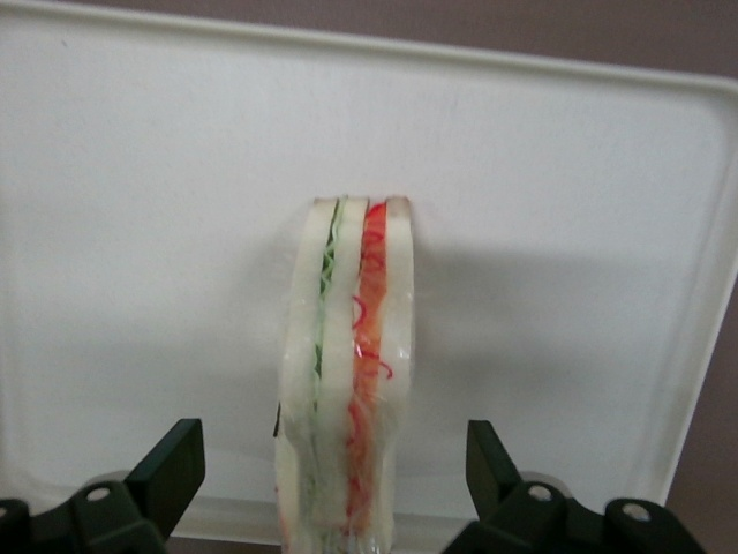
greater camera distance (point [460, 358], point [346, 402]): Point [460, 358]
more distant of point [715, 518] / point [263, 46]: Point [715, 518]
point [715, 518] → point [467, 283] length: 21.1 cm
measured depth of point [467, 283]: 22.8 cm
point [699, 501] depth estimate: 26.1 cm
